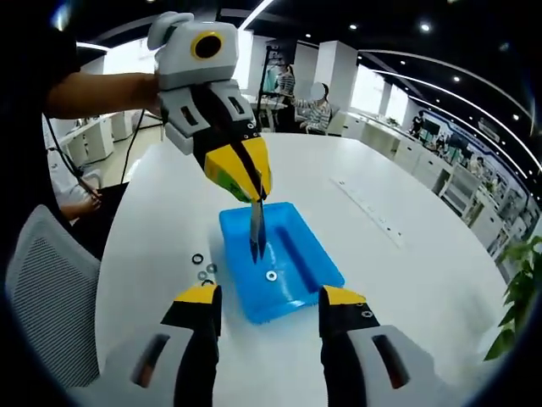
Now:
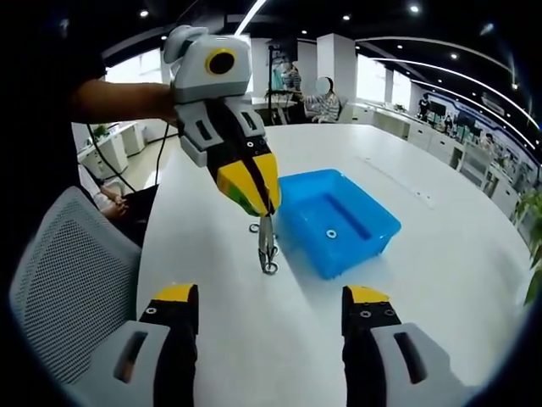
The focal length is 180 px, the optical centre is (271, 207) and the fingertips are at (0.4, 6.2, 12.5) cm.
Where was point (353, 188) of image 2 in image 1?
[305, 229]
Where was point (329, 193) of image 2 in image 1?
[282, 227]
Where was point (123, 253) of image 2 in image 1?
[83, 270]
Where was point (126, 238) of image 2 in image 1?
[87, 253]
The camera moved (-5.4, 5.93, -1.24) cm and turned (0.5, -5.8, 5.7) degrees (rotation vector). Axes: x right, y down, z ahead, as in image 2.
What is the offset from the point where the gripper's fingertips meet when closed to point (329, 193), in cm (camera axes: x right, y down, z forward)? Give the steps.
Match in image 1: (282, 227)
Lens distortion: small
With the camera's turn undone = (282, 227) rotated by (-0.5, 5.8, -5.7) degrees = (303, 227)
Parallax in y = 227 - 193 = 34 px
Pixels from centre = 227 - 207 = 20 px
Depth = (focal length * move down - pixels from centre * move ahead) / parallax = (180 * 5.93 - 20 * (-1.24)) / 34 = (1067.4 - (-24.8)) / 34 = 1092.2 / 34 = 32.1 cm
Right of the camera ≈ 10.8 cm
Down from the camera ≈ -2.6 cm
From the fingertips = (right, down, depth) - fingertips = (10.8, -2.6, 32.1) - (0.4, 6.2, 12.5) = (10.4, -8.8, 19.6) cm
Between the fingers? no
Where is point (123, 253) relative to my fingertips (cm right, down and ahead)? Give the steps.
Match in image 1: (83, 270)
Lens distortion: too large to triangulate
Depth by eye ≈ 19.4 cm
Right of the camera ≈ -22.3 cm
Down from the camera ≈ 6.9 cm
From the fingertips = (right, down, depth) - fingertips = (-22.3, 6.9, 19.4) - (0.4, 6.2, 12.5) = (-22.7, 0.7, 6.9) cm
Between the fingers? no
